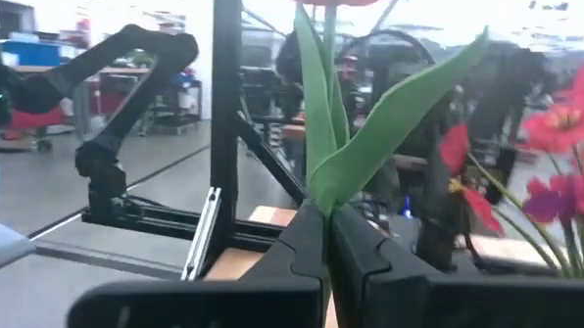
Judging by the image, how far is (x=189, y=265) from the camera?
47.3cm

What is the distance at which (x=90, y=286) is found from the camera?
1.604 meters

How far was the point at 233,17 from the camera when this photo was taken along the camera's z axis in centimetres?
45.7

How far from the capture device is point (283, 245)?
0.071 metres

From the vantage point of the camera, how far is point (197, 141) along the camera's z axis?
4395 millimetres

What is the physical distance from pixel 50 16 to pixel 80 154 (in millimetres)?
4068

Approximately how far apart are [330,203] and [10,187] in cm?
349.7

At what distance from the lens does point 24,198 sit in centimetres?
247.5

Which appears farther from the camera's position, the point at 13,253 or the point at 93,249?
the point at 93,249

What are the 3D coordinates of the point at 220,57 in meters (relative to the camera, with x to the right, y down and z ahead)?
(-0.106, -0.160, 0.473)

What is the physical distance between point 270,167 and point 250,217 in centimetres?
18.7

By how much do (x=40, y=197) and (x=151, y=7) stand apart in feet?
9.440

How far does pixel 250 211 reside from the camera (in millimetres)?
683

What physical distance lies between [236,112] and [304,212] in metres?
0.426

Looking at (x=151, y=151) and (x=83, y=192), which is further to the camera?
(x=151, y=151)

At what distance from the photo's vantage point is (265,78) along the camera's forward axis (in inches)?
83.39

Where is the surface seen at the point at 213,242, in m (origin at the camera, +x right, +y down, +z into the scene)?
(-0.131, 0.130, 0.528)

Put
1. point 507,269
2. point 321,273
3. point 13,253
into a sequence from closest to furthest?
point 321,273 < point 507,269 < point 13,253

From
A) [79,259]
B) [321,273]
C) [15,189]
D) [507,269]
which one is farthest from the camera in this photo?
[15,189]

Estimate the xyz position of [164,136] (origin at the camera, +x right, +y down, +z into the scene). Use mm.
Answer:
(-1836, -395, 4552)

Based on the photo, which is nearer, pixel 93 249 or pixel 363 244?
pixel 363 244

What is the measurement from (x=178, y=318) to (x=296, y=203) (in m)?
0.489

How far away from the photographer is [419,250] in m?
0.517
